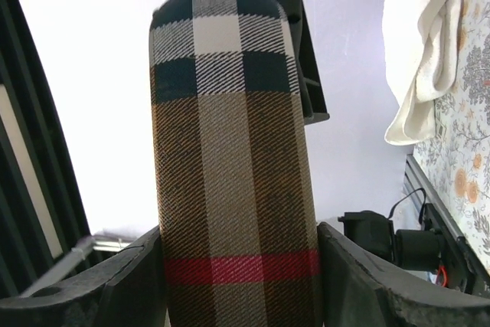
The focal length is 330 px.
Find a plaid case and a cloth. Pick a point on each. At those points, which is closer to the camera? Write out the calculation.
Plaid case: at (242, 262), depth ≈ 10.7 cm
Cloth: at (420, 22), depth ≈ 49.2 cm
Depths: 10.7 < 49.2
Closer to the camera: plaid case
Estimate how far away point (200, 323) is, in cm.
11.1
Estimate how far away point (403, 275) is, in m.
0.086
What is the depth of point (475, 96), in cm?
41.3
